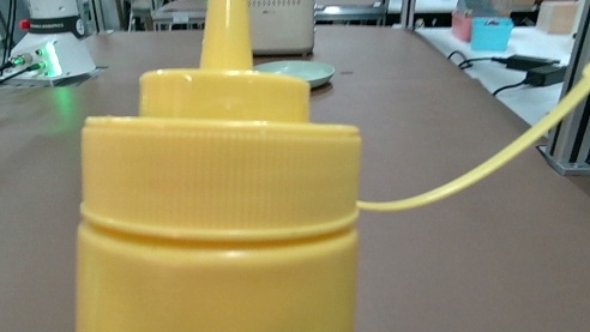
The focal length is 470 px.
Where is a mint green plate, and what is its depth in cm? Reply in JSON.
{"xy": [312, 71], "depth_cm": 106.9}
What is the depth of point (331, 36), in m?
1.570
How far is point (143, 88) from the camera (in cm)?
9.5
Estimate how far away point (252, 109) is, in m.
0.090
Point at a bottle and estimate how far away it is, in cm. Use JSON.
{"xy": [216, 269], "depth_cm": 7.8}
